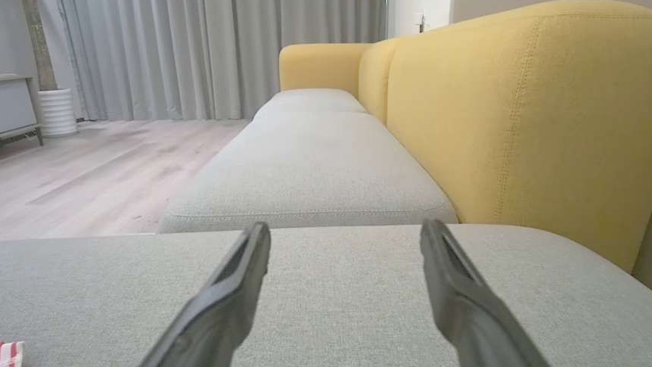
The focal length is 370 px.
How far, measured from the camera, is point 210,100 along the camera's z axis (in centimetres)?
371.6

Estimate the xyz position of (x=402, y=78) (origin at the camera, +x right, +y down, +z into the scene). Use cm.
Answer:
(26.8, -37.0, 132.4)

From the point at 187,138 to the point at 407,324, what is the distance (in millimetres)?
2844

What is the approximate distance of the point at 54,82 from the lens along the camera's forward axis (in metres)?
3.06

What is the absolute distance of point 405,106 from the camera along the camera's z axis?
1270mm

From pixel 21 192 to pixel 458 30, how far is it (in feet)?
6.64

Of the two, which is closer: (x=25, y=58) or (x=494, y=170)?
(x=494, y=170)

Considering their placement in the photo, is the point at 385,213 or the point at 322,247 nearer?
the point at 322,247

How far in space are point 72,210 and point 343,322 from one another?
164.8 cm

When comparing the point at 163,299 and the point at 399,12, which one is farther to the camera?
the point at 399,12

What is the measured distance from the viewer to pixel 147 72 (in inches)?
141.59

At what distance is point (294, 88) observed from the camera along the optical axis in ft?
9.49

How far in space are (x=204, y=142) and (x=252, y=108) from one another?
1077 mm

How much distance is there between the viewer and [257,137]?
112.3cm

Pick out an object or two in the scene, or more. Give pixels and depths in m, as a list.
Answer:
- yellow backrest (535,112): 0.557 m

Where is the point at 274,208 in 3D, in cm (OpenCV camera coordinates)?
(-9.0, 4.4, 65.5)

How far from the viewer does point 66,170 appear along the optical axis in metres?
2.12

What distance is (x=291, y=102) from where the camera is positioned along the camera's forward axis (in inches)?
78.44
